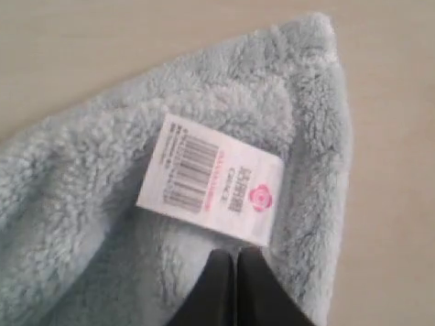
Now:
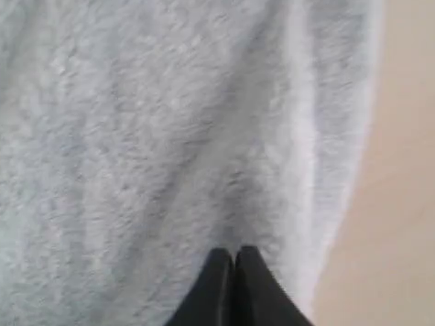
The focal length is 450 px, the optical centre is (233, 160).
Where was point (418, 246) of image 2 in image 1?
out of view
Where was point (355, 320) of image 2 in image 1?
out of view
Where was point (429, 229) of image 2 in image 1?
out of view
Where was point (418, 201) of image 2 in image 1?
out of view
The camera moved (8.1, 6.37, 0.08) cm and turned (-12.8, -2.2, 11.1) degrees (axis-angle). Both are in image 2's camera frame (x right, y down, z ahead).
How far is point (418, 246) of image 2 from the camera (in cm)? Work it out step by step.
Match in image 1: out of view, so can't triangulate
Depth: about 15.4 cm
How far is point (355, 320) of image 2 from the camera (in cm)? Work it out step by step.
Match in image 1: out of view, so can't triangulate
Depth: about 15.9 cm
